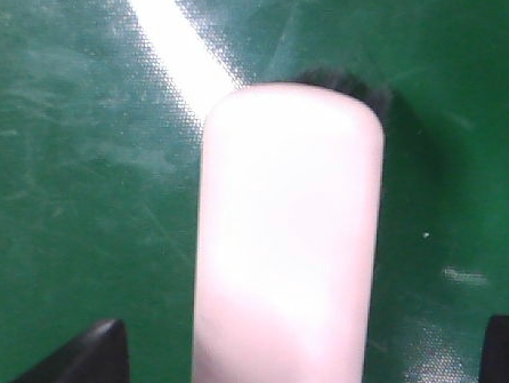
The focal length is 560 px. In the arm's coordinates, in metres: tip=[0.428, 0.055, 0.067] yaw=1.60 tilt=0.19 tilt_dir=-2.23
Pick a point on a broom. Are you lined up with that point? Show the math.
Broom: at (289, 304)
Going straight down, the gripper lands at: (304, 359)
Gap right in the picture: about -0.004 m
Gap up in the picture: about 0.012 m
Picture right, in the arm's axes = (cos(yaw), sin(yaw)) = (cos(1.60), sin(1.60)) = (-0.029, 1.000)
Picture up, in the arm's axes = (-sin(yaw), cos(yaw)) = (-1.000, -0.029)
Move = gap right * picture right + gap up * picture up = -0.004 * (-0.029, 1.000) + 0.012 * (-1.000, -0.029) = (-0.012, -0.004) m
Goal = tip + move = (0.428, 0.055) + (-0.012, -0.004) = (0.416, 0.051) m
Length of the move = sqrt((-0.012)^2 + (-0.004)^2) = 0.013 m
Lined up (within 0.02 m)? 0.013 < 0.02, so yes
